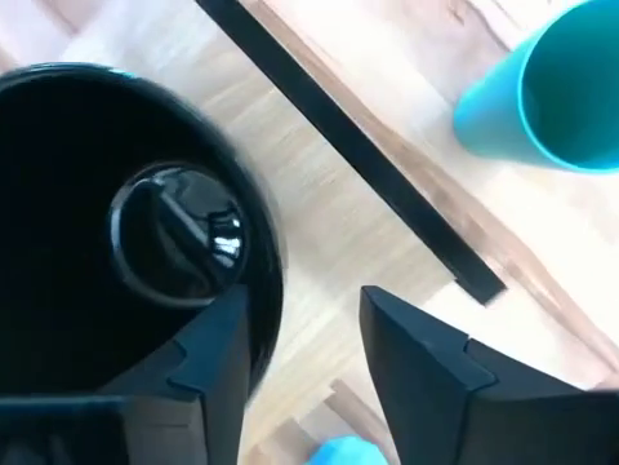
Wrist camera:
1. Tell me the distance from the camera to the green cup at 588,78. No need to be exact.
Looks like 0.25 metres.
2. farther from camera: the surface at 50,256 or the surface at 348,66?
The surface at 348,66 is the more distant one.
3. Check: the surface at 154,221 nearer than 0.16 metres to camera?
Nope
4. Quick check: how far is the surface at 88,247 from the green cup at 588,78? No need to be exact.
Best guess: 0.29 metres.
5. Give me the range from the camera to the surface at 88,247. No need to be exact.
Estimated at 0.18 metres.
